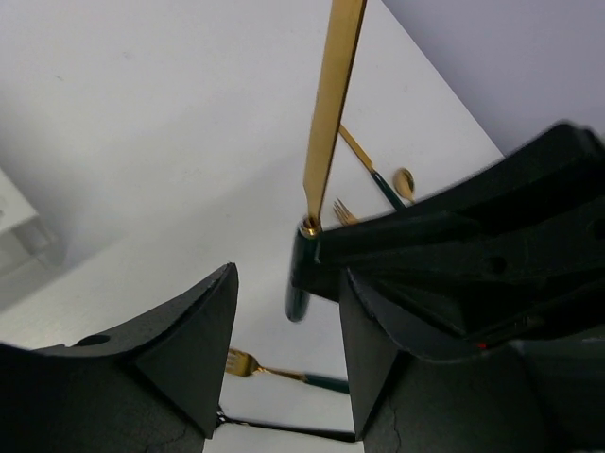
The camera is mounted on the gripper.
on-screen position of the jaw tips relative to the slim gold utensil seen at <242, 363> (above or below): above
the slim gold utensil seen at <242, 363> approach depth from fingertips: 2 in
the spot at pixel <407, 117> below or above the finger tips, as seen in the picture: above
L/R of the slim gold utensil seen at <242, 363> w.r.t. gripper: left
